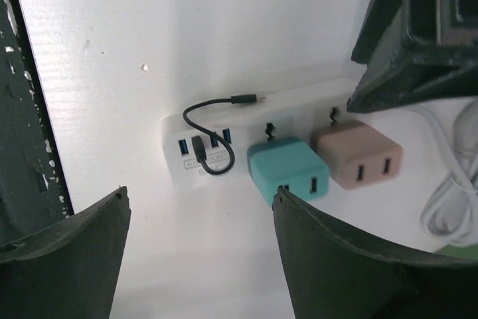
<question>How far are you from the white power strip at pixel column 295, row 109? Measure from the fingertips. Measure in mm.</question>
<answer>The fingertips are 97 millimeters from the white power strip at pixel column 295, row 109.</answer>
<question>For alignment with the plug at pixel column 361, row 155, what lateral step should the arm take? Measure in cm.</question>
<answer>About 9.7 centimeters right, I think.</answer>
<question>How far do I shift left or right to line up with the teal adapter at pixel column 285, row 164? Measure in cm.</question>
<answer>5.1 centimeters right, roughly.</answer>
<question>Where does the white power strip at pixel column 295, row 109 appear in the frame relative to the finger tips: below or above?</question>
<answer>In the frame, the white power strip at pixel column 295, row 109 is above the finger tips.</answer>
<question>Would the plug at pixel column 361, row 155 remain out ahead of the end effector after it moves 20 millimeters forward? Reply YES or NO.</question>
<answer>YES.</answer>
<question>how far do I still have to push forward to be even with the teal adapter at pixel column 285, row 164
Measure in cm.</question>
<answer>Something like 2.7 centimeters.</answer>
